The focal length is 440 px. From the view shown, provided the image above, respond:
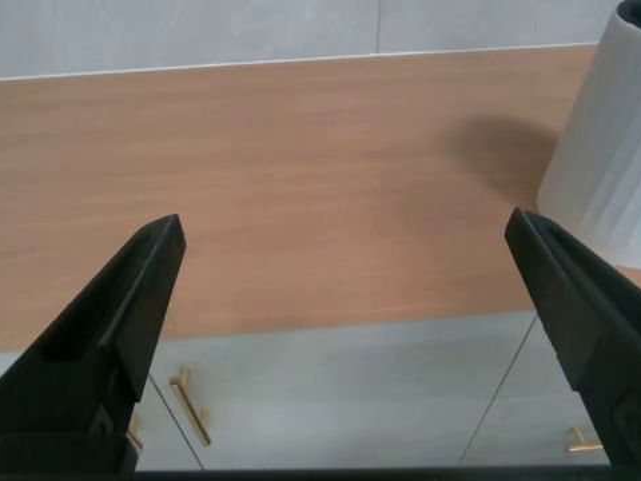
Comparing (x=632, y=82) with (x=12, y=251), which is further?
(x=12, y=251)

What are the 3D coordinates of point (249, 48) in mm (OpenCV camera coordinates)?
(-131, -354, 798)

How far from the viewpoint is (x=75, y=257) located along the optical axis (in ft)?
1.449

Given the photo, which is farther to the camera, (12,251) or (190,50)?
(190,50)

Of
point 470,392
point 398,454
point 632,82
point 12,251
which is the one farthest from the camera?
point 398,454

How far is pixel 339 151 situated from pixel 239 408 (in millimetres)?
344

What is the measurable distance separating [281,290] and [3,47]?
0.737 m

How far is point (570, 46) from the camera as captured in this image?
2.779 ft

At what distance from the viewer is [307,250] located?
0.441 metres

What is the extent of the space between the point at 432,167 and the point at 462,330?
0.715 feet

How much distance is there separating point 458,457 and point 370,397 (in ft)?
1.202

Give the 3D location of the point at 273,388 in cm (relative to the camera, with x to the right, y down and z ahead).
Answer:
(-5.1, 16.0, 46.7)

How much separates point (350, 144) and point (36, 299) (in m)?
0.406

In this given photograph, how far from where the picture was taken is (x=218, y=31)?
77.1 cm

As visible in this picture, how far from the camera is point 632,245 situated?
1.293 feet

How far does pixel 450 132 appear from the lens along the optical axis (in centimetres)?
60.6

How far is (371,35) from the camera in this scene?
80.2 cm

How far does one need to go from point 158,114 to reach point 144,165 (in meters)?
0.143

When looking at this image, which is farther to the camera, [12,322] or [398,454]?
[398,454]

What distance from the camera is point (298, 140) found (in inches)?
23.59

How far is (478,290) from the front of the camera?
0.398 meters

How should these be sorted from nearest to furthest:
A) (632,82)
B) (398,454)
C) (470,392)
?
1. (632,82)
2. (470,392)
3. (398,454)

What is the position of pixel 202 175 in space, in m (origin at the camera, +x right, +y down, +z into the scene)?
(-0.147, -0.081, 0.542)
